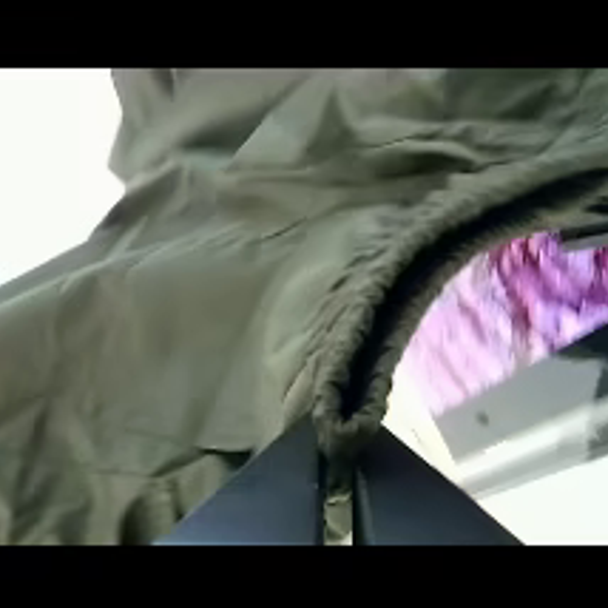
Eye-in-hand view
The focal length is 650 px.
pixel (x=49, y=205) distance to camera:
71.9 centimeters
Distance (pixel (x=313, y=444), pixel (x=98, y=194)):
57.1 centimeters
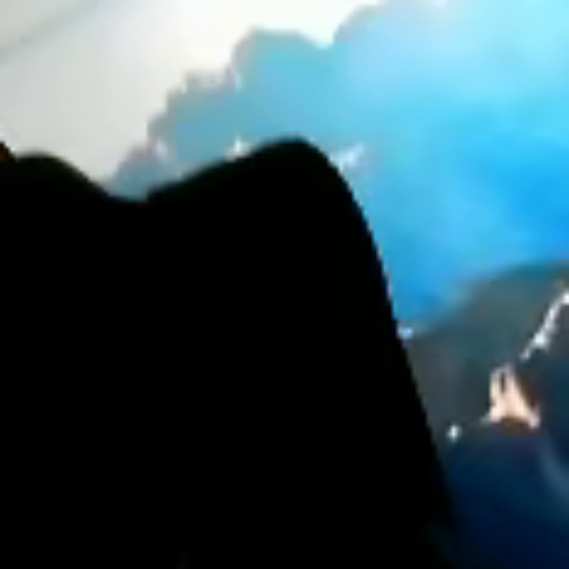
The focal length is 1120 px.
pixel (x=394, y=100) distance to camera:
31.6 centimeters
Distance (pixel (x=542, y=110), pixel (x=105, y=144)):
13.1 centimeters
